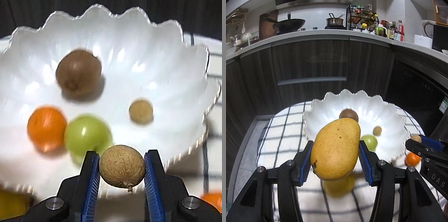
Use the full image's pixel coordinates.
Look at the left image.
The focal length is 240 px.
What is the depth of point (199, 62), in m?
0.268
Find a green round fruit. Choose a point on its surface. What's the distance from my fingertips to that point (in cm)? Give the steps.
Where the fingertips would meet: pixel (123, 161), depth ≈ 12.9 cm
Green round fruit: pixel (87, 137), depth ≈ 22.0 cm
Forward = object depth - fingertip depth = 22.0 - 12.9 = 9.1 cm
Right of the fingertips ≈ -3.2 cm
Down from the fingertips ≈ 0.3 cm
Straight-line distance = √(forward² + right² + down²) = √(9.1² + (-3.2)² + 0.3²) = 9.7 cm
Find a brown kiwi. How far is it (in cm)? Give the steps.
Position in the image: (78, 74)
Opposite edges: (55, 76), (101, 74)
Size in the image = √((101 - 55)² + (76 - 74)²) = 46 px
Real size ≈ 5.6 cm
Depth = focal length · real size / size in the image = 240 · 5.6 / 46 = 29.2 cm
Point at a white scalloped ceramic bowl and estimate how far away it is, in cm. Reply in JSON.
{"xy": [24, 45], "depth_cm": 32.3}
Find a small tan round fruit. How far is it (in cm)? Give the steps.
Position in the image: (141, 112)
Opposite edges: (140, 99), (141, 125)
Size in the image = √((141 - 140)² + (125 - 99)²) = 26 px
Real size ≈ 3.0 cm
Depth = focal length · real size / size in the image = 240 · 3.0 / 26 = 27.7 cm
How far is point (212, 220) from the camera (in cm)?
6.3
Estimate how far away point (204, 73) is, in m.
0.255
